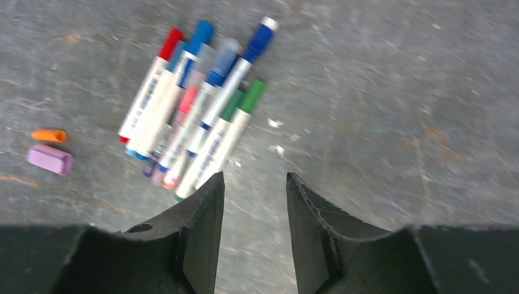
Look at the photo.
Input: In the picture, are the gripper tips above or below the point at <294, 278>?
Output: In the picture, the gripper tips are above the point at <294, 278>.
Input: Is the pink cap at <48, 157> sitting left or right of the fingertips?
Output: Left, as far as I can tell.
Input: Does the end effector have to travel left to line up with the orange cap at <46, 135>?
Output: yes
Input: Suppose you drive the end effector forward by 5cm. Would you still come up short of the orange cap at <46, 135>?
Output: yes
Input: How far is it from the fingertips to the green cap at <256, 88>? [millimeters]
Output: Close to 111mm.
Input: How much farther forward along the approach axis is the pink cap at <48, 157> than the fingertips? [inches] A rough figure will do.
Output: 3in more.
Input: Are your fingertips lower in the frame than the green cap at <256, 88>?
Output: Yes.
